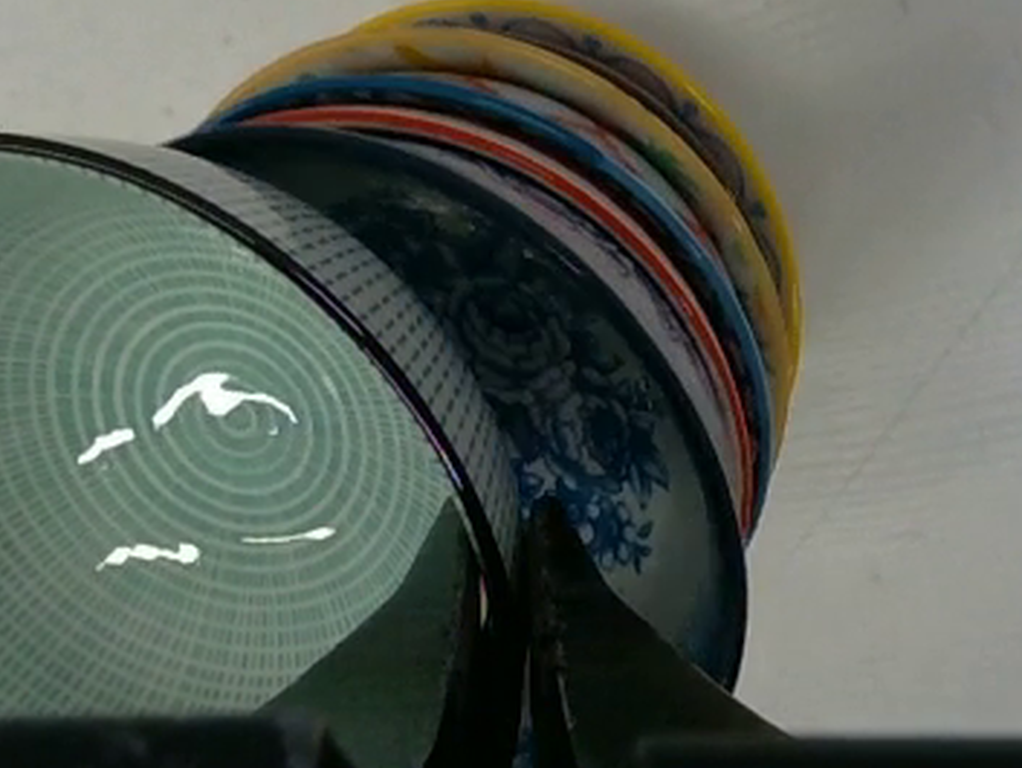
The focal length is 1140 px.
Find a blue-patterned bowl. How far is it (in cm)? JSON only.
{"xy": [592, 407], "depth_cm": 14.7}
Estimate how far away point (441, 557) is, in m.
0.12
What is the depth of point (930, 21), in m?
0.24
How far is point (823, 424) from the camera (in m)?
0.27
